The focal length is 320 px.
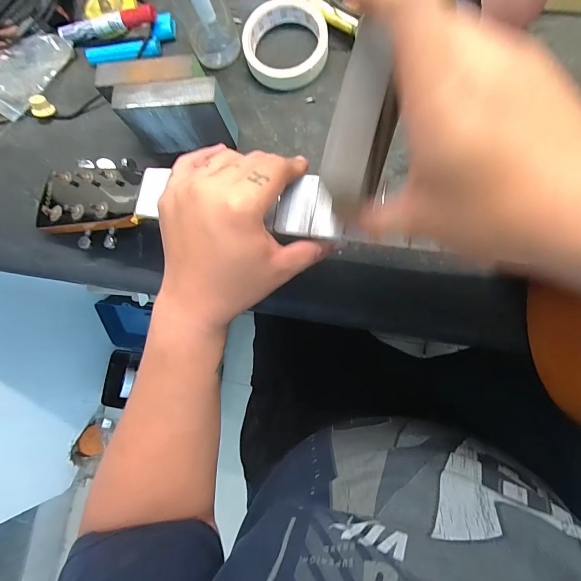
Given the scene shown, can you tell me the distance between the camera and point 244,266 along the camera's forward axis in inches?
9.13

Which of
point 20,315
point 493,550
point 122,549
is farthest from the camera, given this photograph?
point 20,315

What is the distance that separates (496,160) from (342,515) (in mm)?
261

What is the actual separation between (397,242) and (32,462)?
126.2 cm

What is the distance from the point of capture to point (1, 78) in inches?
16.54

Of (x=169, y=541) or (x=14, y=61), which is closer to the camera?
(x=169, y=541)

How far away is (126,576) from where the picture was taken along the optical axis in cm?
21.9

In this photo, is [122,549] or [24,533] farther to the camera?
[24,533]

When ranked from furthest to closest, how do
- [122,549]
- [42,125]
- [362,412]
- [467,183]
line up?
[362,412] > [42,125] > [122,549] > [467,183]

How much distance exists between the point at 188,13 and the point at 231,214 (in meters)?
0.282

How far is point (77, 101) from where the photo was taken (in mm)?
419

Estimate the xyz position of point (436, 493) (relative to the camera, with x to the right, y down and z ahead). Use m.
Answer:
(0.127, 0.176, 0.267)

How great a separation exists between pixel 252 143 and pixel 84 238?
0.677 feet

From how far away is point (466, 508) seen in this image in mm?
242

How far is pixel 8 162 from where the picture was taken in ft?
1.383

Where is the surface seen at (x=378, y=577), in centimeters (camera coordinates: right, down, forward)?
(5.3, 16.8, 18.1)

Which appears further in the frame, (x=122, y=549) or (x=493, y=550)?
(x=122, y=549)

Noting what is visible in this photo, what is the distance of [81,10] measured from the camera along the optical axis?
43.6 cm

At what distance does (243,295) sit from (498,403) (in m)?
0.434

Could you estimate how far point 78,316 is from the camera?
3.267 feet

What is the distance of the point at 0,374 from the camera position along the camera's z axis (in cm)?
85.5

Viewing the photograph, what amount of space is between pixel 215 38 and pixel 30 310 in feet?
2.722

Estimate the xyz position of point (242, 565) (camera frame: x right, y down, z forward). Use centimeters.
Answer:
(-3.1, 18.7, 21.5)
